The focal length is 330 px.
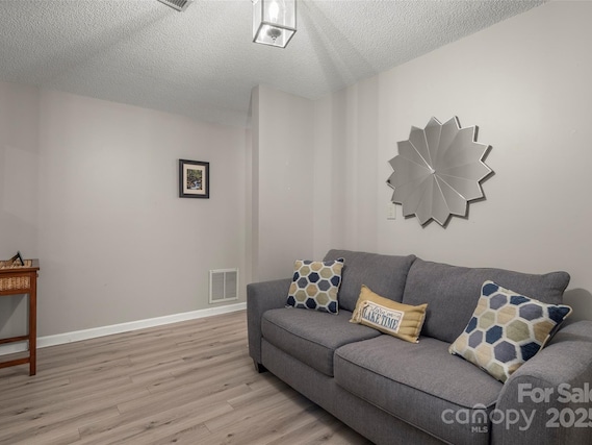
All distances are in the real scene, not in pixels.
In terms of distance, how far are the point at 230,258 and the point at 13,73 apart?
2.73 metres

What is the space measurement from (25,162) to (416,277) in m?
3.48

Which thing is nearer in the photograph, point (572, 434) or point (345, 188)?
point (572, 434)

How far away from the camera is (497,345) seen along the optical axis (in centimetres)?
149

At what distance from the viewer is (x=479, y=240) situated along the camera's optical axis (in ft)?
7.26

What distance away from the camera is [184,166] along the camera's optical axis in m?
3.78

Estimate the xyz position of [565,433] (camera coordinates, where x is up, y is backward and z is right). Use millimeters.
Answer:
(-699, -1098, 895)

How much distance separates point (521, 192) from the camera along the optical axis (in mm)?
2011

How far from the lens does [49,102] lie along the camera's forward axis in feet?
10.0

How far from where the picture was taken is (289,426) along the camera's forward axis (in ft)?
6.23

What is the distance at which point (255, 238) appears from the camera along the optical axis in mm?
3173

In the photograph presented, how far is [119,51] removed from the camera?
241 cm

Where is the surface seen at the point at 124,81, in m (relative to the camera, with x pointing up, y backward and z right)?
(1.26, -2.91, -1.54)

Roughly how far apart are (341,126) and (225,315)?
8.54 feet

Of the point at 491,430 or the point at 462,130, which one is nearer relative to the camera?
the point at 491,430

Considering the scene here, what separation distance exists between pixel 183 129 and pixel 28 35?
1709 mm

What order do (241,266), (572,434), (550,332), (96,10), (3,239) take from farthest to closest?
(241,266) > (3,239) > (96,10) > (550,332) > (572,434)

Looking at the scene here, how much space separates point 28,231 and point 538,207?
158 inches

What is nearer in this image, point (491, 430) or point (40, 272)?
point (491, 430)

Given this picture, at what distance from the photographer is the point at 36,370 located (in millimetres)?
2541

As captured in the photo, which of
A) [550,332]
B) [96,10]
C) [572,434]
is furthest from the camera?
[96,10]

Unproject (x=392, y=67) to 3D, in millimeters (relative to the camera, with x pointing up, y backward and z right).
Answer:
(1295, -2744, 807)

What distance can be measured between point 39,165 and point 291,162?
237 centimetres
